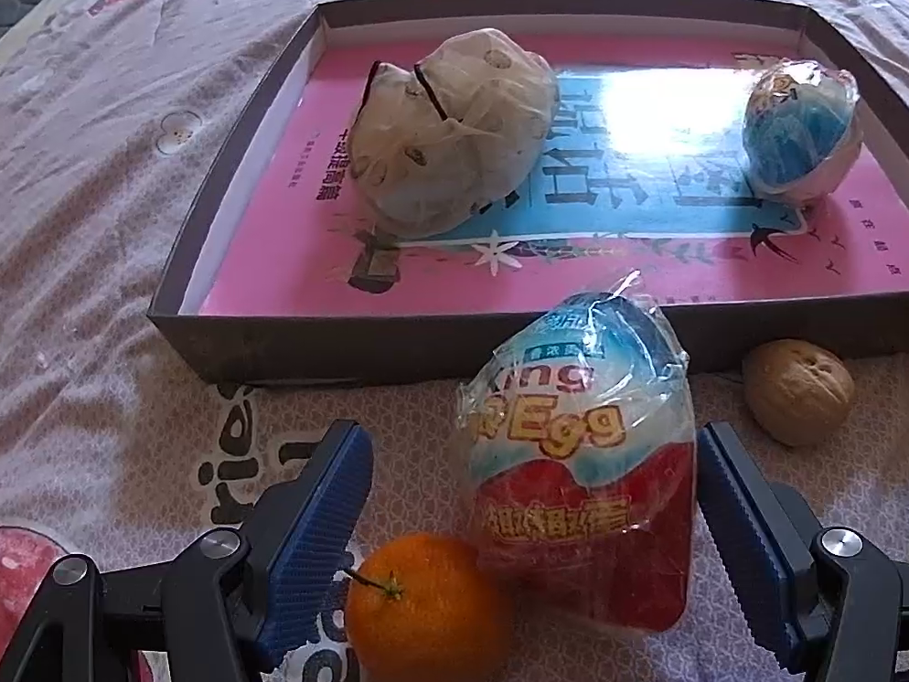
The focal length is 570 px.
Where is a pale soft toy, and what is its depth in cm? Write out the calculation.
Location: (455, 131)
Endpoints: (348, 170), (559, 96)
Apparent span = sqrt((559 - 348)**2 + (170 - 96)**2) = 224 px
Actual span ~ 8.3 cm
Distance from the camera = focal length * actual span / apparent span = 570 * 8.3 / 224 = 21.1 cm
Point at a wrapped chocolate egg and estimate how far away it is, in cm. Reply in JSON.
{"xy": [583, 469], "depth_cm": 9.8}
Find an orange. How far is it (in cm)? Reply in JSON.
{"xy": [425, 611], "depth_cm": 10.0}
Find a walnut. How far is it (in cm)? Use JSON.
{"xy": [798, 391], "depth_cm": 13.9}
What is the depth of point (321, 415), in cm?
15.6
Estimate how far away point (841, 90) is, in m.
0.18
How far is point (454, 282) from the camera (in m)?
0.19
